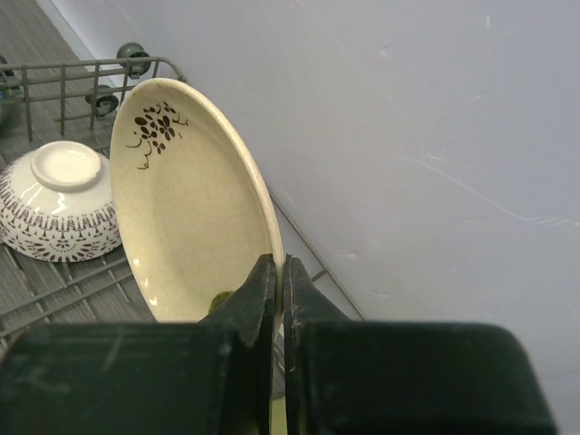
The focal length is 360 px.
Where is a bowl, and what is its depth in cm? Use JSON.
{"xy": [57, 212], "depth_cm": 27.0}
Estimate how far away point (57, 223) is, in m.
0.271
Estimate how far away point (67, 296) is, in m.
0.292
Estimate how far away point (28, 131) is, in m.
0.332
